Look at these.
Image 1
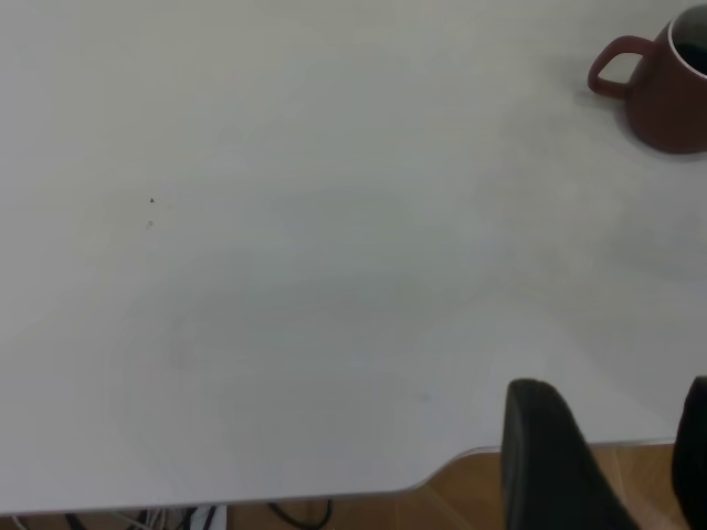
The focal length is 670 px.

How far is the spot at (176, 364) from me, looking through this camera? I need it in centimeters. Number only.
49
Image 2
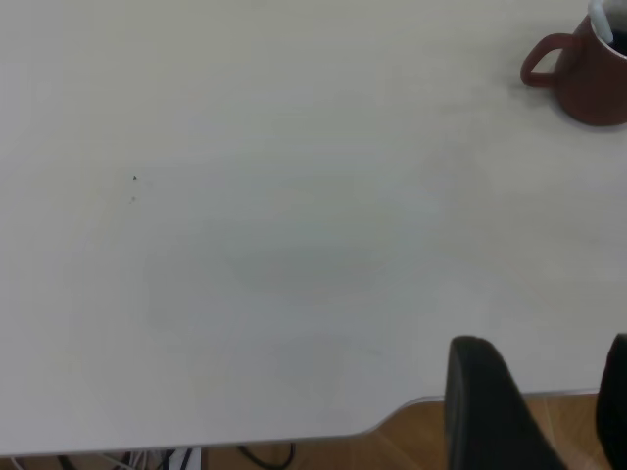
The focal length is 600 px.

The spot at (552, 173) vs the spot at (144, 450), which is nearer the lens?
spot at (144, 450)
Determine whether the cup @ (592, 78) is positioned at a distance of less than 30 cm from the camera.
No
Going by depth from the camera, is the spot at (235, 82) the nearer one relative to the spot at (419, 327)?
No
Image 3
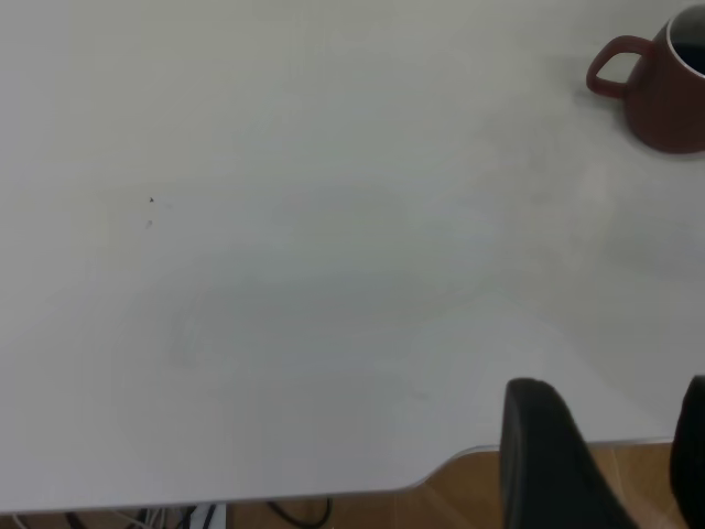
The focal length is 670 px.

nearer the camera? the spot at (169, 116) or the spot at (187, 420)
spot at (187, 420)
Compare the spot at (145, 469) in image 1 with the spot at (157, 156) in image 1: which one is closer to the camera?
spot at (145, 469) in image 1
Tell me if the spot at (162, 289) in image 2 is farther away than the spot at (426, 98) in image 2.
No
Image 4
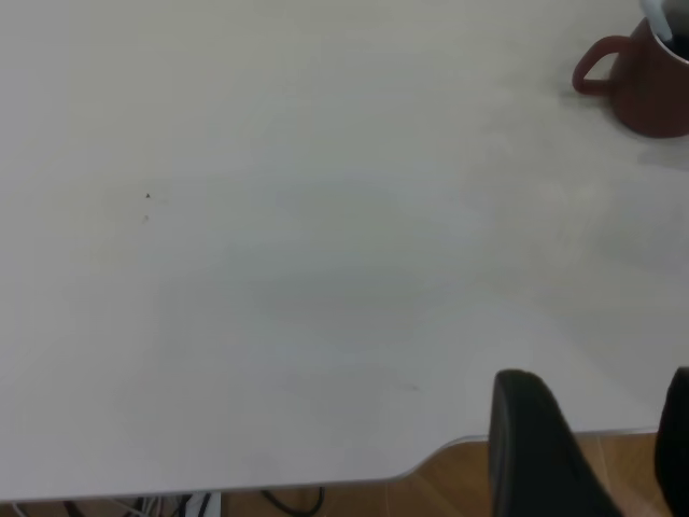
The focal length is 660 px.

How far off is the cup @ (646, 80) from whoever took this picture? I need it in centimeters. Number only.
52
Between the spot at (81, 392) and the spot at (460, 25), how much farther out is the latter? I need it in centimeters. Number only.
15
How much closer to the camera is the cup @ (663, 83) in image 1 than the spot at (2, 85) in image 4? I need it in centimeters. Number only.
8
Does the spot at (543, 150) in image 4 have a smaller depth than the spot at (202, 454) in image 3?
No
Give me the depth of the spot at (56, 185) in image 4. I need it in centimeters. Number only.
55
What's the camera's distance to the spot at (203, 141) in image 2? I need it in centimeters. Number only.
57
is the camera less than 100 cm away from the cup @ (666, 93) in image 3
Yes
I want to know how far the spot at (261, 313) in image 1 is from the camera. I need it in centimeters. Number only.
51
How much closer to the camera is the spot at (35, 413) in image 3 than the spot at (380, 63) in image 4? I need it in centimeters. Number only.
13
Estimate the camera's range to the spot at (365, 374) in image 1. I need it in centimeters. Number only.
49
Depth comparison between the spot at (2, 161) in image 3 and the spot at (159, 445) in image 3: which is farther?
spot at (2, 161) in image 3
